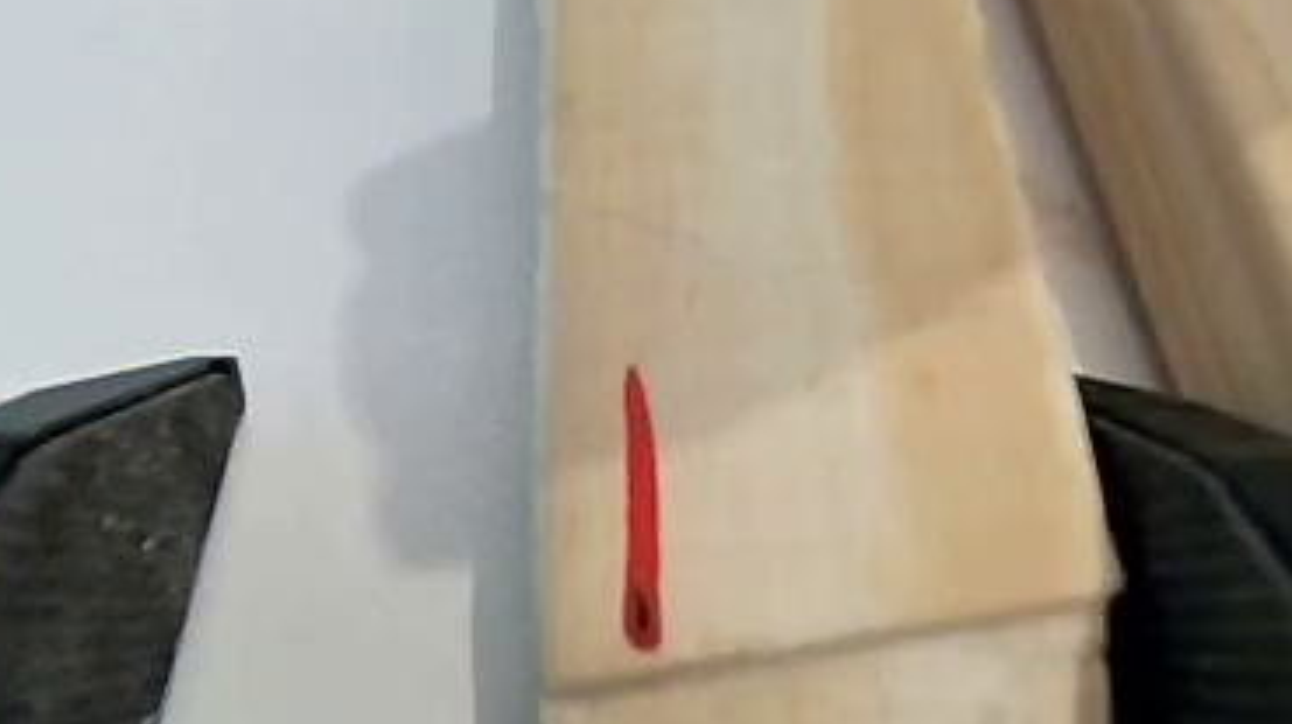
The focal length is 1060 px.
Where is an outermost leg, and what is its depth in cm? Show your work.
Location: (779, 201)
Opposite edges: (545, 346), (1055, 318)
Size in the image = √((1055 − 545)² + (346 − 318)²) = 511 px
Actual size ≈ 3.8 cm
Distance = focal length × actual size ÷ size in the image = 1060 × 3.8 ÷ 511 = 7.9 cm
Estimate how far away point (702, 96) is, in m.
0.090
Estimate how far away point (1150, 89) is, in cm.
10.1
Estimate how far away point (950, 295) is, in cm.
7.9
